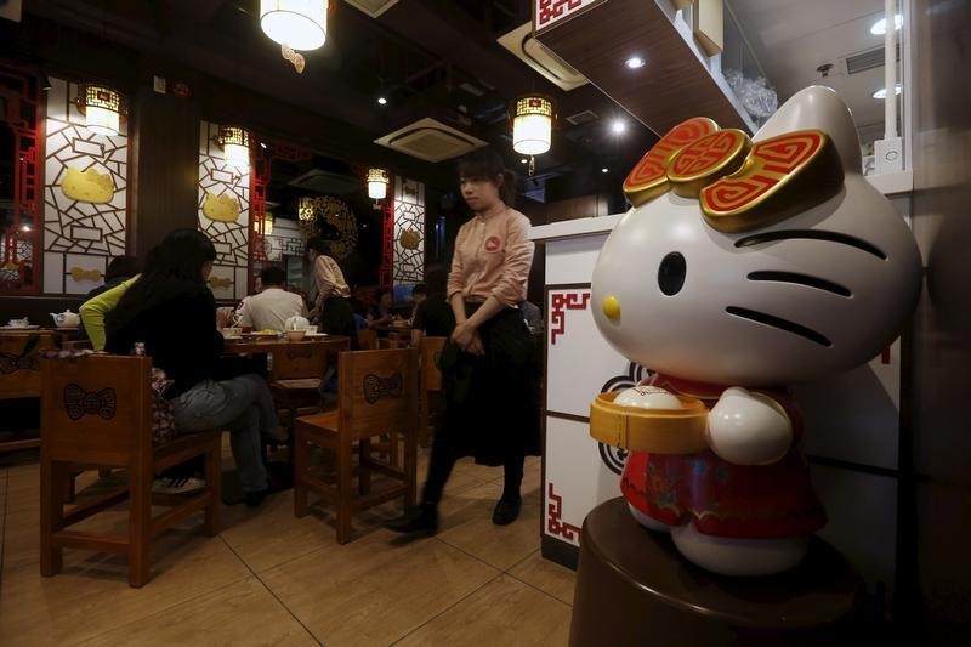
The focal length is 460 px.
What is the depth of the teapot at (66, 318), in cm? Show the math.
Opposite edges: (52, 319), (79, 319)
Real size: about 19.0 cm
Size in pixels = 79 - 52 = 27 px
Depth = focal length * real size / size in pixels = 460 * 19.0 / 27 = 323.7 cm
